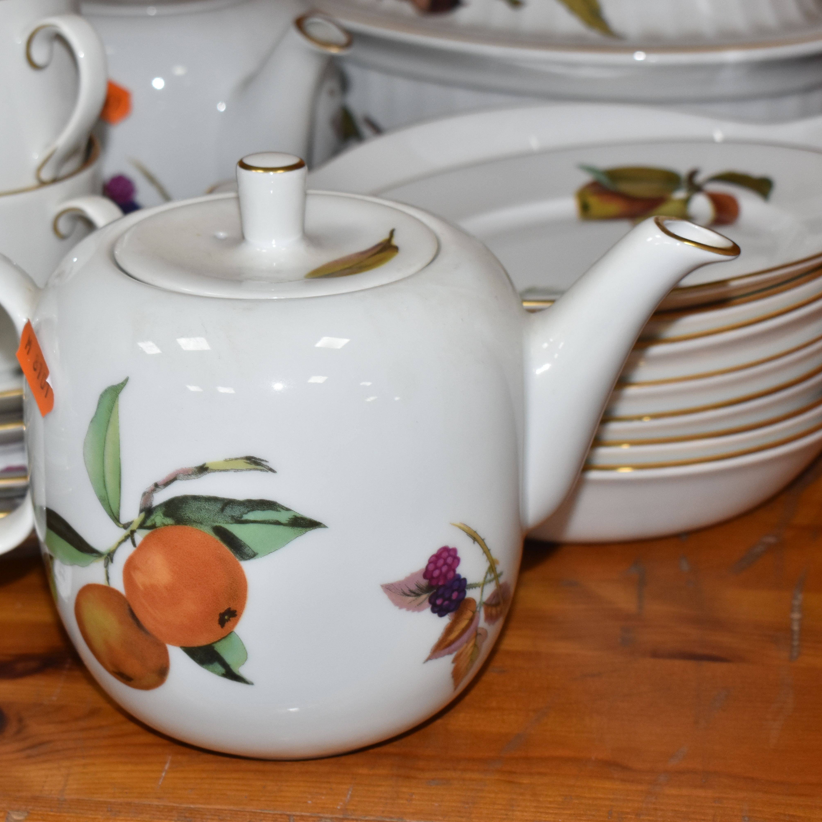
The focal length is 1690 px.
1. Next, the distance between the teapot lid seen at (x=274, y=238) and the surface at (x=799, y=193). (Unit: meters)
0.231
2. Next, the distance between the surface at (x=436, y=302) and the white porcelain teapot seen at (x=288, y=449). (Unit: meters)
0.056
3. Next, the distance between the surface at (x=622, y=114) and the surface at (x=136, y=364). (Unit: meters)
0.296
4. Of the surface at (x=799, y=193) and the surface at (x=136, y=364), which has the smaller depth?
surface at (x=136, y=364)
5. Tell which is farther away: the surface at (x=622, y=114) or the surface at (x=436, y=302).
surface at (x=622, y=114)
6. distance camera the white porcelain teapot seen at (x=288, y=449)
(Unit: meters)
0.434
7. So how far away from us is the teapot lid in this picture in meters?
0.463
